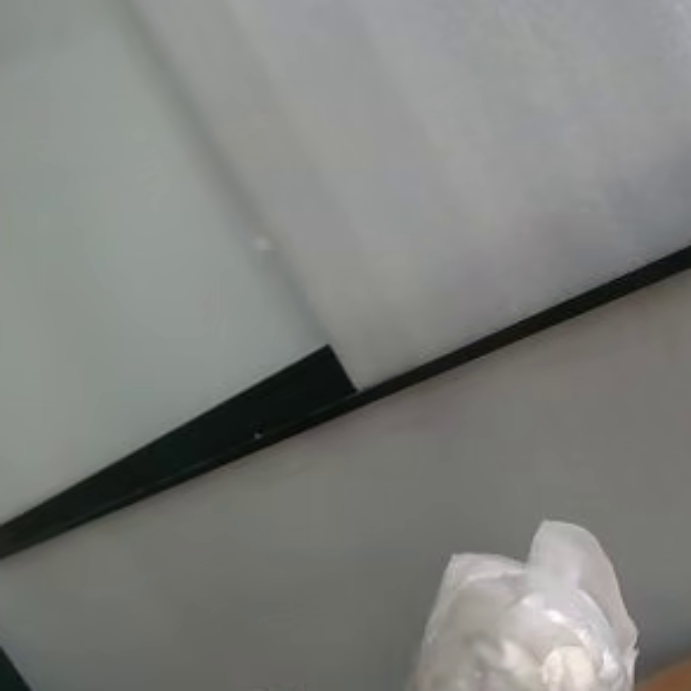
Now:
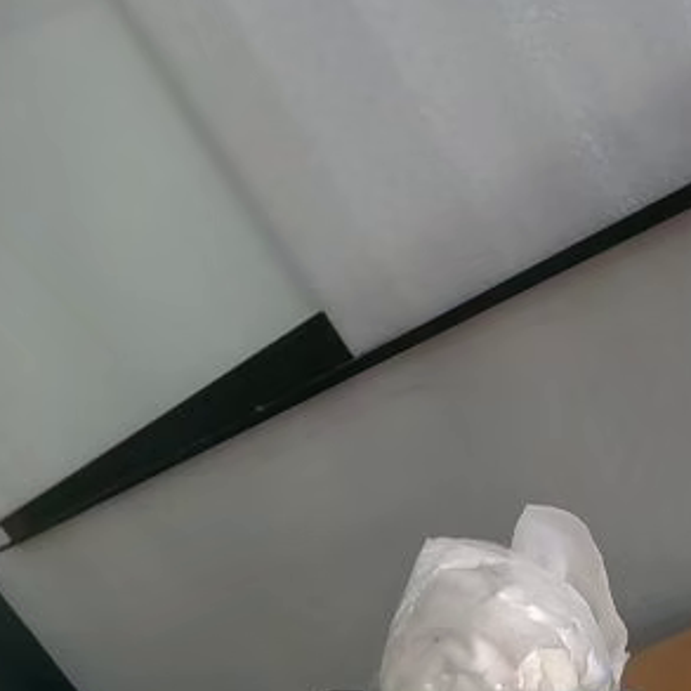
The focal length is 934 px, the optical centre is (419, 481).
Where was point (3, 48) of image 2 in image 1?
[27, 76]
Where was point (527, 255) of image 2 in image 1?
[532, 303]
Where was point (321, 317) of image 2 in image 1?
[327, 351]
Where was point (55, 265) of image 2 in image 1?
[60, 286]
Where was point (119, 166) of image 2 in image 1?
[134, 195]
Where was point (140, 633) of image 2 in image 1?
[116, 654]
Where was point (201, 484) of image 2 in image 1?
[192, 508]
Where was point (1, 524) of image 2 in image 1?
out of view
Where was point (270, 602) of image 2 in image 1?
[252, 628]
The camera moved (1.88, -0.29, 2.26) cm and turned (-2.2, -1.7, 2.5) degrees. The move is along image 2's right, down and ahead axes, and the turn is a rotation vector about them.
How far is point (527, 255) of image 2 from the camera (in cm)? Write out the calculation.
In image 1: (532, 303)
Lens distortion: small
Without the rotation = (532, 303) rotated by (2.2, 1.7, -2.5) degrees = (553, 259)
Disparity in x = 553 - 527 = 26 px
Pixels from centre = 553 - 419 = 134 px
Depth = (focal length * move right - pixels from centre * move ahead) / disparity = (934 * 1.88 - 134 * 2.26) / 26 = (1755.92 - 302.84) / 26 = 1453.08 / 26 = 55.9 cm
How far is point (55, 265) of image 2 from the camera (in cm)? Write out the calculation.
In image 1: (60, 286)
Lens distortion: small
Without the rotation = (60, 286) rotated by (2.2, 1.7, -2.5) degrees = (80, 266)
Disparity in x = 80 - 55 = 25 px
Pixels from centre = 80 - 419 = -339 px
Depth = (focal length * move right - pixels from centre * move ahead) / disparity = (934 * 1.88 - (-339) * 2.26) / 25 = (1755.92 - (-766.14)) / 25 = 2522.06 / 25 = 100.9 cm
